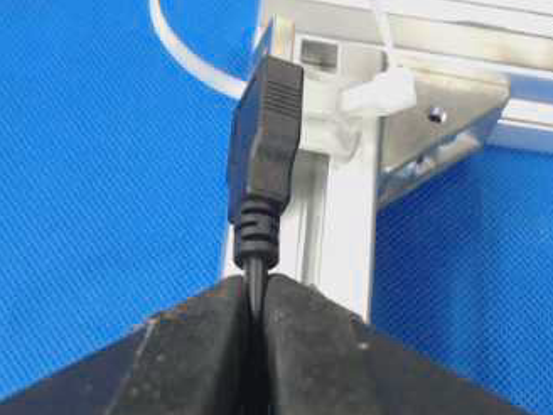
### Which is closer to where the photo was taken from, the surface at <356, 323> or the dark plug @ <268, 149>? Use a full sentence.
Between the surface at <356, 323> and the dark plug @ <268, 149>, the one that comes first in depth is the surface at <356, 323>.

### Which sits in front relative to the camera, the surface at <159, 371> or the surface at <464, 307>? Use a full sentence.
Of the surface at <159, 371> and the surface at <464, 307>, the shallower in depth is the surface at <159, 371>.

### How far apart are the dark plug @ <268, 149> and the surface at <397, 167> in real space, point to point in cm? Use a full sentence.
As the crow flies, the dark plug @ <268, 149> to the surface at <397, 167> is 8.5 cm.

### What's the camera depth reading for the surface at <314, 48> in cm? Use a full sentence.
From where the picture was taken, the surface at <314, 48> is about 24.1 cm away.

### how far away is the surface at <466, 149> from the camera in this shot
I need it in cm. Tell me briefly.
The surface at <466, 149> is at a depth of 25.3 cm.

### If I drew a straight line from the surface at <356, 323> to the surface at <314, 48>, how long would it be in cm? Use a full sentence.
The distance of the surface at <356, 323> from the surface at <314, 48> is about 12.1 cm.

